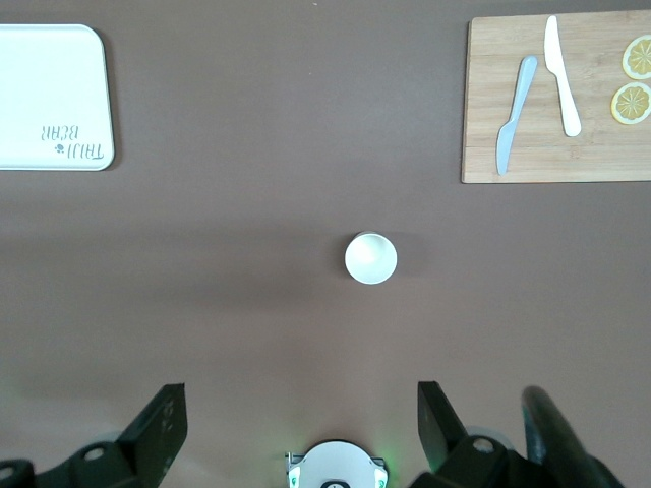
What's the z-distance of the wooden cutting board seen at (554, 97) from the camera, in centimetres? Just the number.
58.3
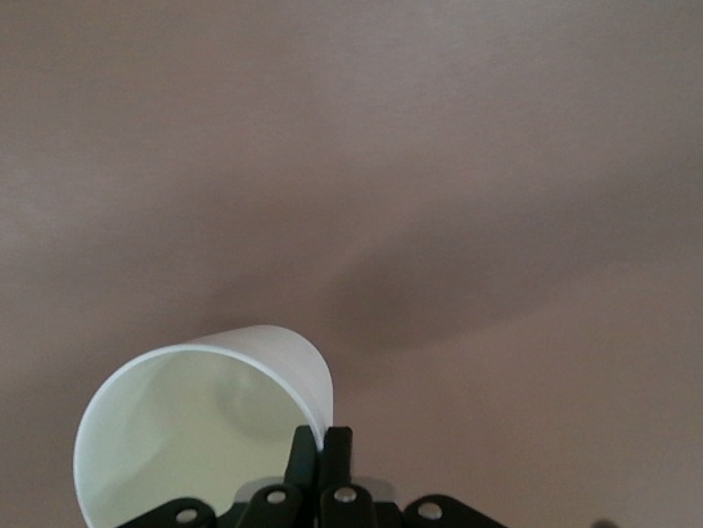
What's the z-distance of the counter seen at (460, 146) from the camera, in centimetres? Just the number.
26.9
